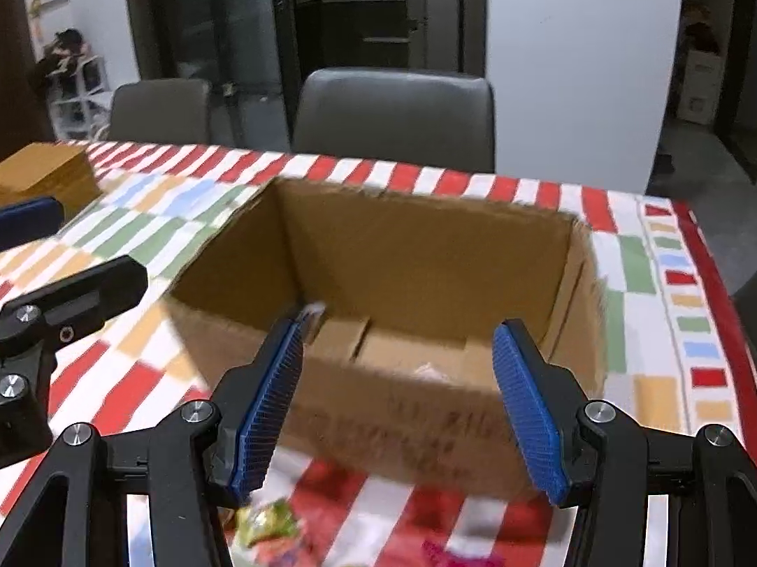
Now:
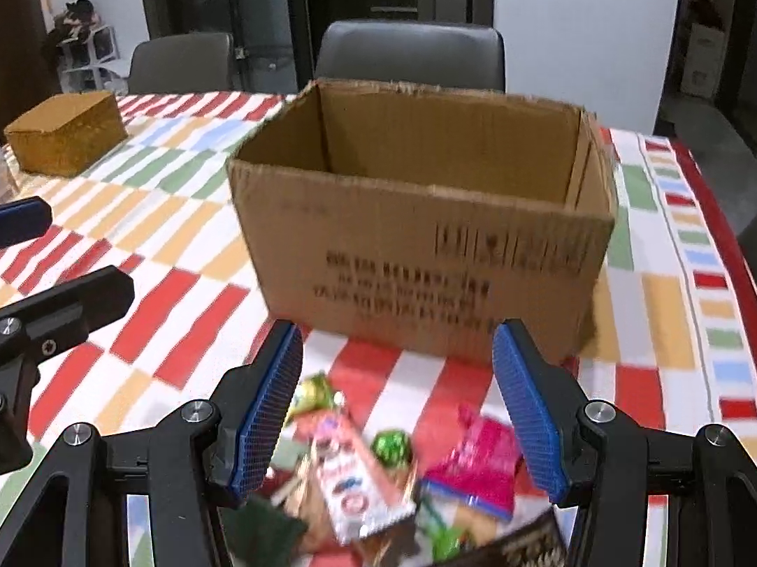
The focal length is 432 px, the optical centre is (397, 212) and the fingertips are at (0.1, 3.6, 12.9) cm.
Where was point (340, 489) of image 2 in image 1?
out of view
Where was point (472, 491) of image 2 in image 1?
out of view
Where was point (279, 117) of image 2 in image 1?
[232, 220]
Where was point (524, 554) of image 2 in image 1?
out of view
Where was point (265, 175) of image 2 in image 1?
[201, 325]
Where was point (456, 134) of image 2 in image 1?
[430, 241]
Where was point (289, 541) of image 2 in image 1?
out of view
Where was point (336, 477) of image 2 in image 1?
out of view
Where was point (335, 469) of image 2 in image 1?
out of view
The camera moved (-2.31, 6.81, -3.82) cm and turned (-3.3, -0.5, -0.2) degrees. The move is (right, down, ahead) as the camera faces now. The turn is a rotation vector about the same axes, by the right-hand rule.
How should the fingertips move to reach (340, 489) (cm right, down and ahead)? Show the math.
Match in image 1: out of view, so can't triangulate
Depth ≈ 19.0 cm
Right of the camera ≈ -3.0 cm
Down from the camera ≈ 14.4 cm
Offset = (right, down, depth) - fingertips = (-3.0, 14.4, 19.0) - (0.1, 3.6, 12.9) = (-3.1, 10.8, 6.1) cm
Would closing now pinch that exact spot? no
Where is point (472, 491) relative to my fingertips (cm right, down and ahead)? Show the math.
Match in image 1: out of view, so can't triangulate
Depth ≈ 20.8 cm
Right of the camera ≈ 4.3 cm
Down from the camera ≈ 16.1 cm
Offset = (right, down, depth) - fingertips = (4.3, 16.1, 20.8) - (0.1, 3.6, 12.9) = (4.2, 12.5, 7.9) cm
Would closing now pinch that exact spot? no
